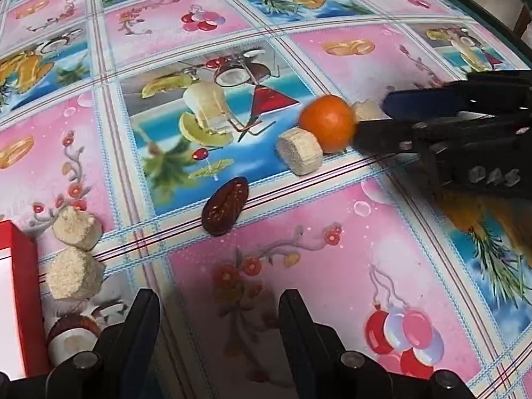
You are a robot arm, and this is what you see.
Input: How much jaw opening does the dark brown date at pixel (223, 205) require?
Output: 16 mm
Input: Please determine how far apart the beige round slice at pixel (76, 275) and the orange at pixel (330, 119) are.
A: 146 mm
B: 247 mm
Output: A: 146 mm
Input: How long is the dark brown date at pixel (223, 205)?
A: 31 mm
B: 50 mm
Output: A: 31 mm
